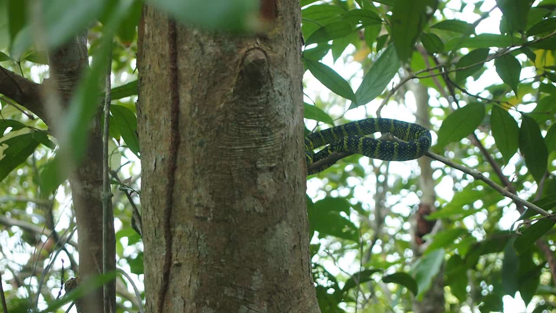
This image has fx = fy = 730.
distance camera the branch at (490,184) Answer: 1095 millimetres
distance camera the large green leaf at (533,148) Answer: 1185 millimetres
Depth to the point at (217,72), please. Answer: 838 millimetres
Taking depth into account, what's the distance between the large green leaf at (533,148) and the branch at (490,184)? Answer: 142 millimetres
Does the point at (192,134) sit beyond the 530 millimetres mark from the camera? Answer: yes
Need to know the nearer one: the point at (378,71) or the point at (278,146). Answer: the point at (278,146)
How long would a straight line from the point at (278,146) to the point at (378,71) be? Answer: 331 millimetres
